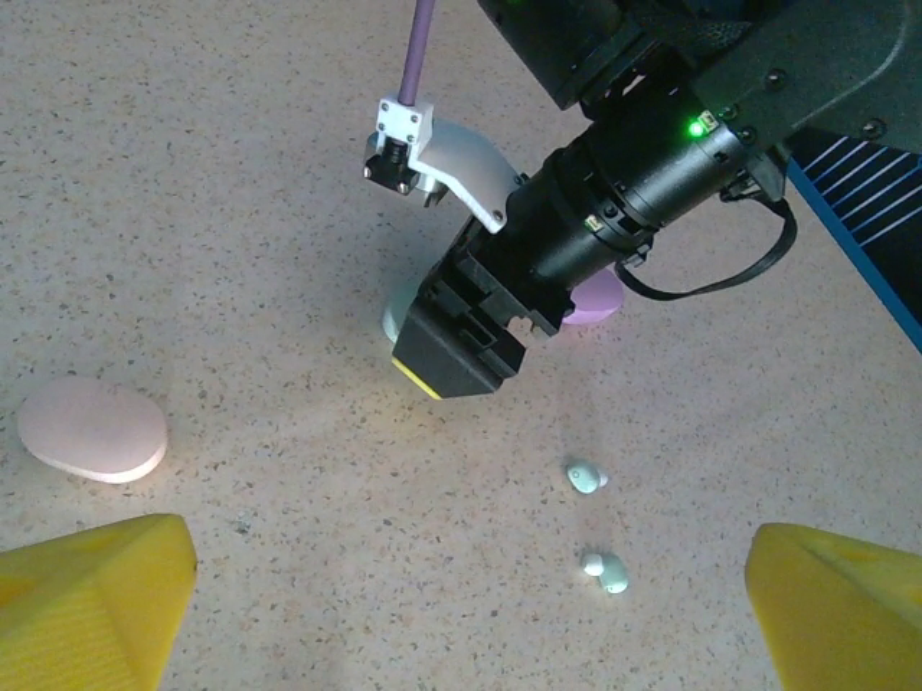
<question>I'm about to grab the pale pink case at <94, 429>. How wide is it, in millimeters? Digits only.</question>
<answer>42</answer>
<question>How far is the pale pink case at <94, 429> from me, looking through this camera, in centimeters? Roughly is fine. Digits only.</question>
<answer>24</answer>
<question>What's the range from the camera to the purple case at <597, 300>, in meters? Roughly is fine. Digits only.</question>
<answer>0.39</answer>
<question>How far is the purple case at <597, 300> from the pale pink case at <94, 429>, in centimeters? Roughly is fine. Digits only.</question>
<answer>30</answer>
